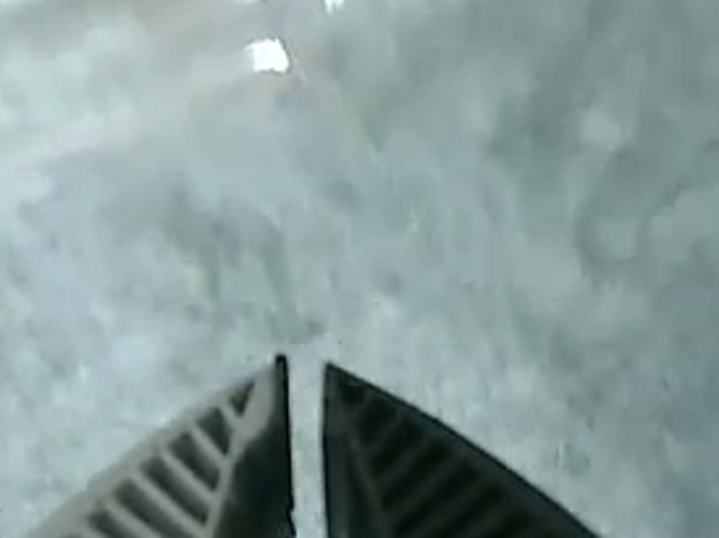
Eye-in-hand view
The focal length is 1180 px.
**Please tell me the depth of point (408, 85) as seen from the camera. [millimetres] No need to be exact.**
About 214 mm from the camera.

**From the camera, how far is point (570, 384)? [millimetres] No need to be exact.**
Around 227 mm.

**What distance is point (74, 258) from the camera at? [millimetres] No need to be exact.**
Roughly 234 mm.

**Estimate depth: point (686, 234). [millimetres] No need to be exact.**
Close to 215 mm.

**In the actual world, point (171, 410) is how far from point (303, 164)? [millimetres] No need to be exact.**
They're about 59 mm apart.

